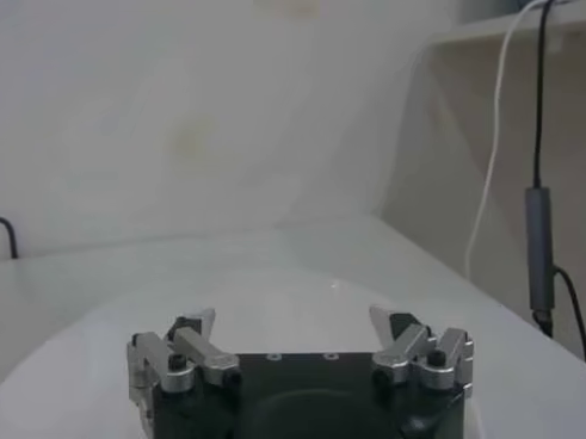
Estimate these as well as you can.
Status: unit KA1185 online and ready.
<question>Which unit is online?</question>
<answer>Unit KA1185.</answer>
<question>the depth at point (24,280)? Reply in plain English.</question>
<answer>Somewhere near 45.4 cm.</answer>
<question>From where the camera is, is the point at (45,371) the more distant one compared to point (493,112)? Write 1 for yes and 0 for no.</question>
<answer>0</answer>
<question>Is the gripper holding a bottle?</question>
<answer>No, there's no bottle in the gripper.</answer>
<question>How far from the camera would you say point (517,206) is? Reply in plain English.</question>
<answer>Roughly 70.1 cm from the viewpoint.</answer>
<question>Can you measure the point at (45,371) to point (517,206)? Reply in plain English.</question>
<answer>The distance is about 72.5 cm.</answer>
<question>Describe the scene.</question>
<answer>A black gripper with two metallic grey fingers reaches over a pale, mostly bare surface. Behind it is a whitish wall with faint marks. Cables hang at the right, one with a dark grey elongated block on it.</answer>
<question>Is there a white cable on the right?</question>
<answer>Yes, hanging down.</answer>
